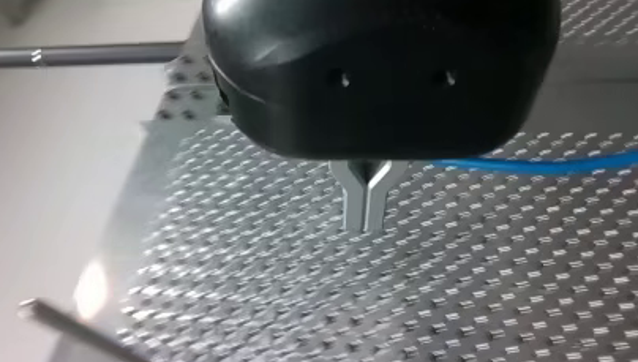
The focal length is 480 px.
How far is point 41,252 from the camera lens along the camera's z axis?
0.471m

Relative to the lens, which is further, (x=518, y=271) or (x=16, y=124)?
(x=16, y=124)

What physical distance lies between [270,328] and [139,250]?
152 millimetres

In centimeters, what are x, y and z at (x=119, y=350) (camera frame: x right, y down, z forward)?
(-12.8, 10.8, 30.7)

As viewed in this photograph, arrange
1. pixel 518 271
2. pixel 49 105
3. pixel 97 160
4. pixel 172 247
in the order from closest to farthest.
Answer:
1. pixel 518 271
2. pixel 172 247
3. pixel 97 160
4. pixel 49 105

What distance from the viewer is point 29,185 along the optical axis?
1.754 feet

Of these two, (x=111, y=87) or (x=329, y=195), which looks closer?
(x=329, y=195)

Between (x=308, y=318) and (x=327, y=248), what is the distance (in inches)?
2.43

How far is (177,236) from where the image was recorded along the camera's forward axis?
44.4 cm

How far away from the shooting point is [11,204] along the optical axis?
0.520 meters

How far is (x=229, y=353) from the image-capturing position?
371 millimetres

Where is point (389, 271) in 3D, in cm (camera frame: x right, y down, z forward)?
(5.7, 7.3, 38.5)

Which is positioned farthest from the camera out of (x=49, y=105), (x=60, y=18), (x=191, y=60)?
(x=60, y=18)

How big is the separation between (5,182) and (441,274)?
0.484 meters

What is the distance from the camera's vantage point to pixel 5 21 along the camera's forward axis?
2.602ft

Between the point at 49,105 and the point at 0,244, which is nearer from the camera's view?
the point at 0,244

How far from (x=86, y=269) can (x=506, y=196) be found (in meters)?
0.382

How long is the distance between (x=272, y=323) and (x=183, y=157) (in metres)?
0.211

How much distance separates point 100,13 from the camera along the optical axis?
0.754 m

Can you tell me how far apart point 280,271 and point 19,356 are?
233 millimetres

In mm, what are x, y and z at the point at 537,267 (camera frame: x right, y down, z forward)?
(167, 67, 364)

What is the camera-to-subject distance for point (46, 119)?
61.1 cm

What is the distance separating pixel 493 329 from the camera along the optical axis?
0.343 metres
